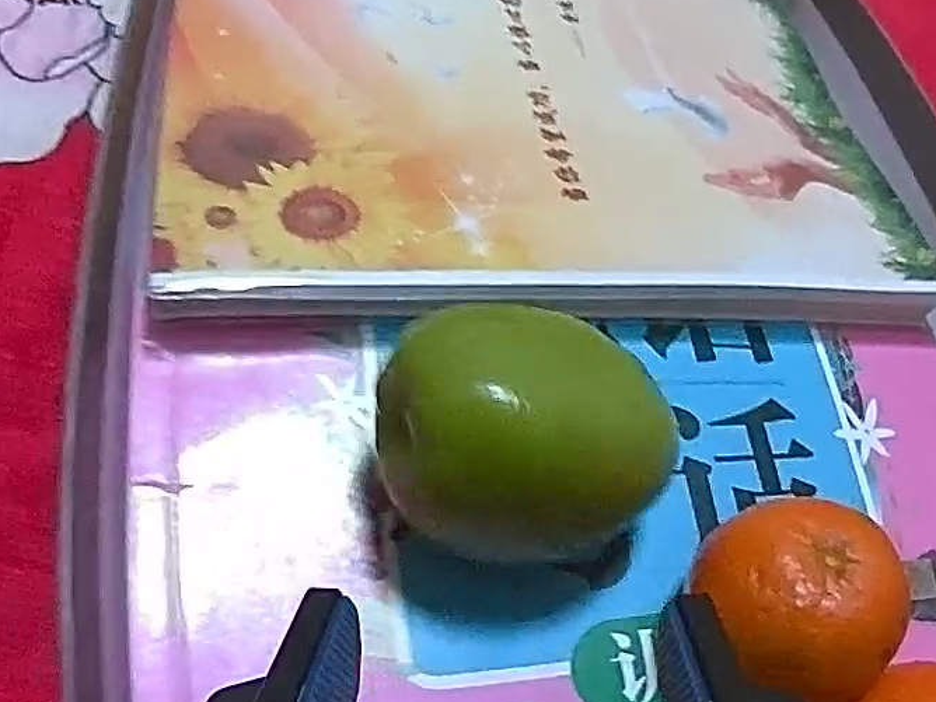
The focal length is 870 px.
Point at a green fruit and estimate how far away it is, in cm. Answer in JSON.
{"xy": [528, 432], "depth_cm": 13.2}
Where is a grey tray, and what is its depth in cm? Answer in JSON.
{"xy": [94, 415], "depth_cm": 13.2}
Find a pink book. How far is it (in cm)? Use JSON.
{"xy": [241, 555], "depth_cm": 14.6}
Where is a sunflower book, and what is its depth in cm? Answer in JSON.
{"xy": [507, 135], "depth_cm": 20.3}
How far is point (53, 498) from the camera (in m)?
0.139
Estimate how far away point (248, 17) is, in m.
0.199
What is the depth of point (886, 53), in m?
0.256
